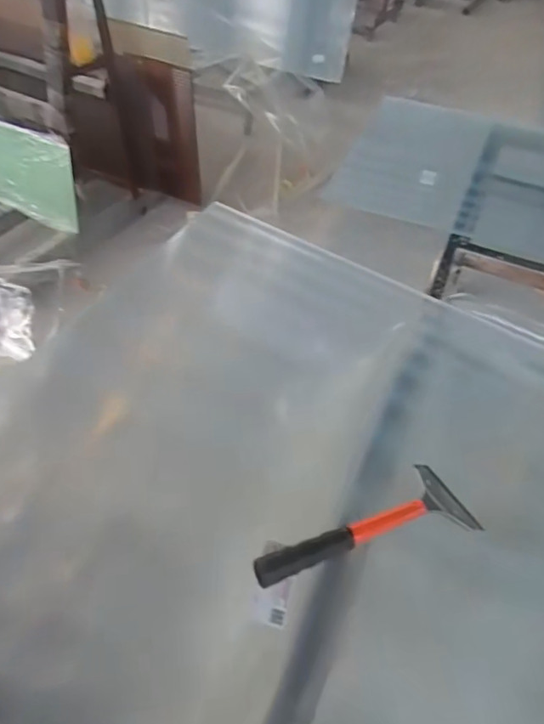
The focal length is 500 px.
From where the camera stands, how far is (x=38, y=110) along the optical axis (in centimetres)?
178.1

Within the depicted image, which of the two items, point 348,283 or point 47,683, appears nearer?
point 348,283

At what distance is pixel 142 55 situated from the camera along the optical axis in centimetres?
178.2

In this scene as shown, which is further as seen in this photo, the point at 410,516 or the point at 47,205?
the point at 47,205

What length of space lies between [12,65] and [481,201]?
1.968m

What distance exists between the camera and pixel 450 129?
1451 mm

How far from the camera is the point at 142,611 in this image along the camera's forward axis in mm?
1244

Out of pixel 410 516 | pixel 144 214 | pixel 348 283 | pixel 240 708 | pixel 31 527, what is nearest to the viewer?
pixel 410 516

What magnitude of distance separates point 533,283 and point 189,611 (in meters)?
1.128

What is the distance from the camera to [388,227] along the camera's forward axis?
231.0 centimetres

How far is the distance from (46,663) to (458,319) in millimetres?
1161

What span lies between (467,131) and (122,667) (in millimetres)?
1690

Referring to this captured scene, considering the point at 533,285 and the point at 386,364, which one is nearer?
the point at 386,364

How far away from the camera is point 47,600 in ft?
3.998

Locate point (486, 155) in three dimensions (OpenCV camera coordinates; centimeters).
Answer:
(63.5, -61.2, 147.2)

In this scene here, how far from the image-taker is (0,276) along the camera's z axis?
1764mm

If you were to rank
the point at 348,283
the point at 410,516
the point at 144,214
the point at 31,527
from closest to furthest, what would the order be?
1. the point at 410,516
2. the point at 348,283
3. the point at 31,527
4. the point at 144,214

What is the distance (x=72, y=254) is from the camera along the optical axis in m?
1.874

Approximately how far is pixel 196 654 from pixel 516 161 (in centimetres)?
159.1

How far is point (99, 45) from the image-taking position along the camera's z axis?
1791 mm

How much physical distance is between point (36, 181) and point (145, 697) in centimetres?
176.2

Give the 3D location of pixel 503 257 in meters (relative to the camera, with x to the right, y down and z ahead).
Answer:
(0.530, -0.239, 1.143)

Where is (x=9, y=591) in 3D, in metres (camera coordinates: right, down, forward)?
(-0.621, 0.544, 1.202)
